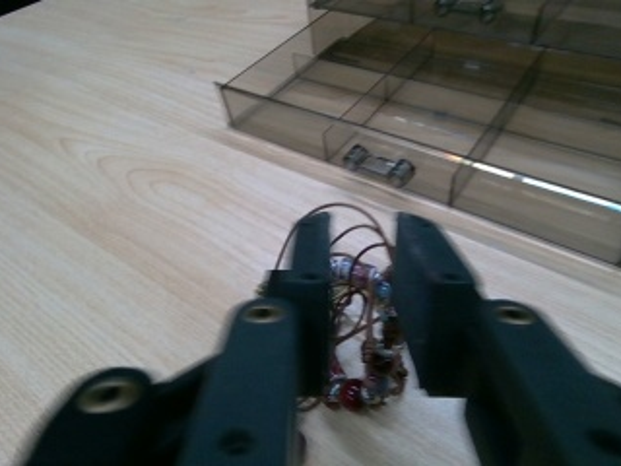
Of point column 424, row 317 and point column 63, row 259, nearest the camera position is point column 424, row 317.
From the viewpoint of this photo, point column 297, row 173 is 228 millimeters away.
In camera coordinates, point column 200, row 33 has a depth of 385 millimeters.
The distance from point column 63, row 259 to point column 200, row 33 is 264 millimeters.
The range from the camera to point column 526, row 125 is 230 millimeters.
